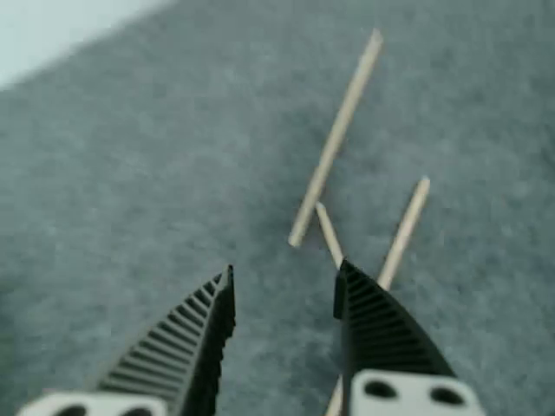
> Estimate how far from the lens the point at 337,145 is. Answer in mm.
Estimated at 267 millimeters.
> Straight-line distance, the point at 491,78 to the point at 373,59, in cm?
It comes to 8 centimeters.
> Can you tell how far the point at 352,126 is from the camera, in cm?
About 27 centimeters from the camera.
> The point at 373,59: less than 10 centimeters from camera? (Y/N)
N
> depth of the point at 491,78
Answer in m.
0.27 meters from the camera.
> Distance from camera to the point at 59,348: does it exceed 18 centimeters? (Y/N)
Y
